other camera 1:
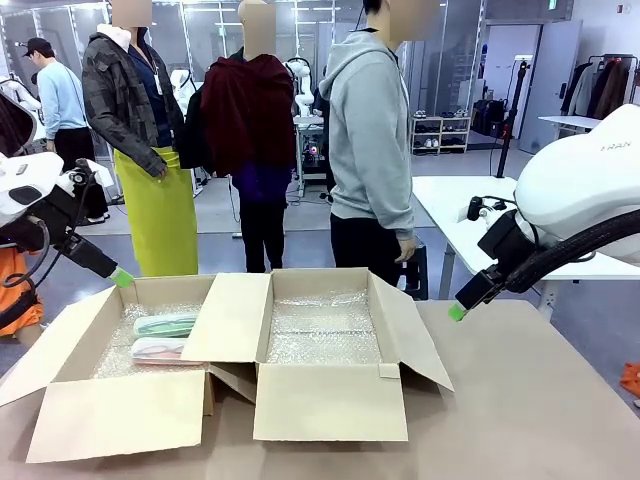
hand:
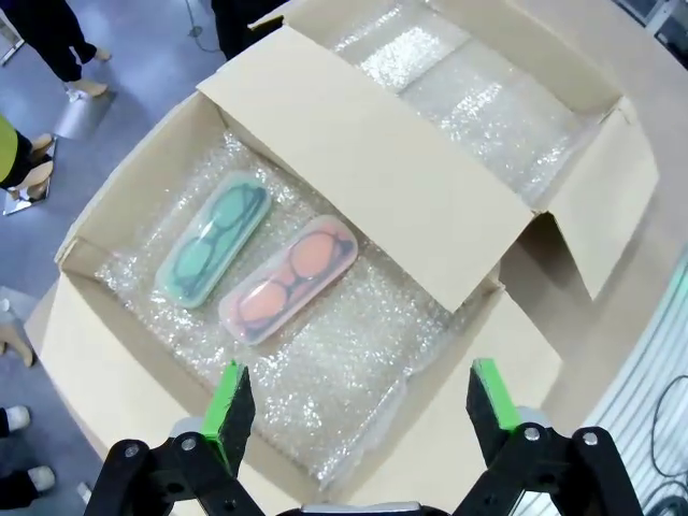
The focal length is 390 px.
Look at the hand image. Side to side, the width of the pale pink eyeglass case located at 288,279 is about 0.067 m.
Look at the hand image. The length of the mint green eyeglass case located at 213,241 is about 0.172 m.
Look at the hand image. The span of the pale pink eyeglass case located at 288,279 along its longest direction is 0.173 m.
